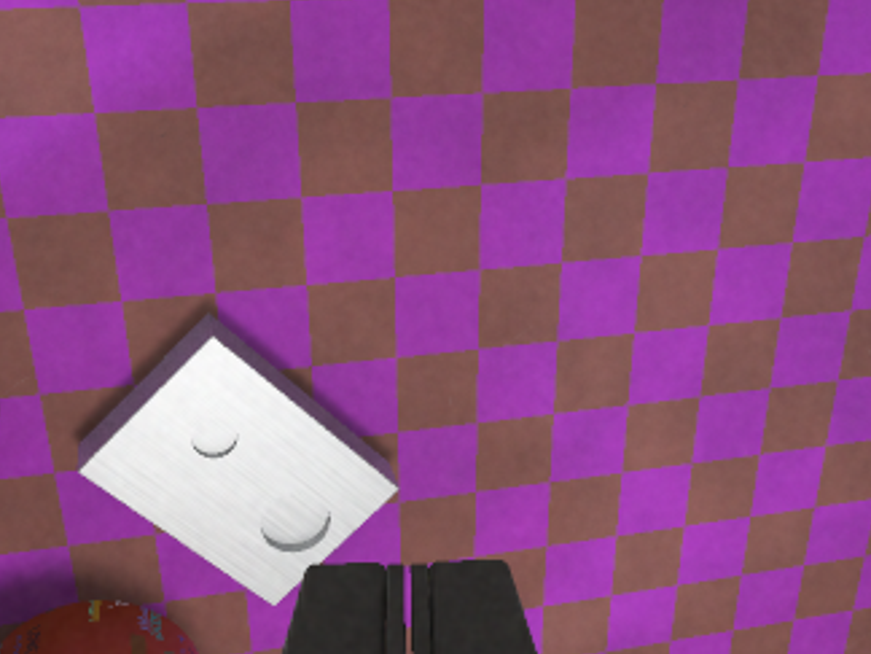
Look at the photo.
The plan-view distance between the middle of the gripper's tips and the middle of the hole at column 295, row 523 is 0.168 m.
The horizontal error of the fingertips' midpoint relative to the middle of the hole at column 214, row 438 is 0.125 m.
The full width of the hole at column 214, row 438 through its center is 0.018 m.
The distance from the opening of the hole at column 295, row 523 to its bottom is 0.006 m.
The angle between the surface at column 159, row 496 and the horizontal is 0 deg.
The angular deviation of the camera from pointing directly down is 27 deg.
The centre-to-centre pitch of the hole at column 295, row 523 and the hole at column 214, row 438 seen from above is 0.052 m.
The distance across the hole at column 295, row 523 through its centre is 0.029 m.
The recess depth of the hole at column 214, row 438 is 0.004 m.
